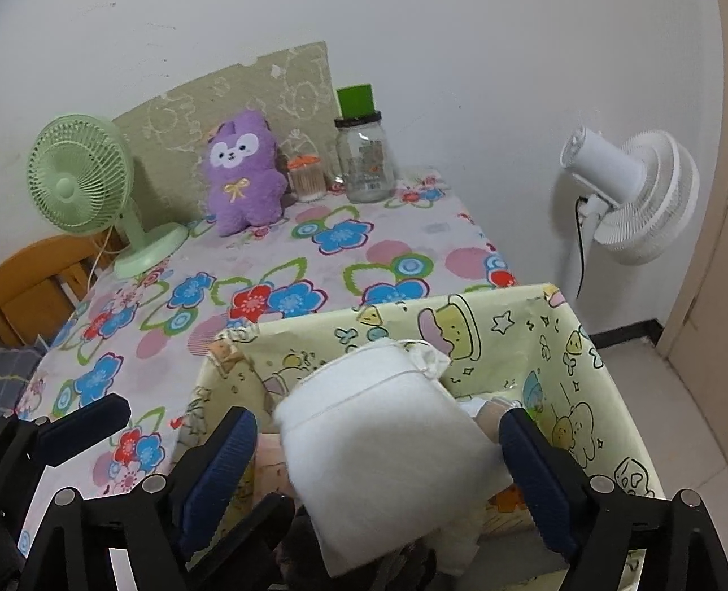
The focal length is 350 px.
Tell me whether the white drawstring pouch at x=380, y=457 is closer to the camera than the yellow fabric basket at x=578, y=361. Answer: yes
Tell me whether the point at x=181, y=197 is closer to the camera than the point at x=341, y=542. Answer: no
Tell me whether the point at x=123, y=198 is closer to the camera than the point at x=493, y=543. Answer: no
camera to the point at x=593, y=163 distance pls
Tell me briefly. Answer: Looks like 47.4 cm.
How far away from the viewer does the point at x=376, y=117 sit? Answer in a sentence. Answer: It's about 46.4 cm away.
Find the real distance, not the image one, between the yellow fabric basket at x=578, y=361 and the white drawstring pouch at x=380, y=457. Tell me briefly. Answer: About 10.1 cm.
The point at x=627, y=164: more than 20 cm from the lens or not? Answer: yes
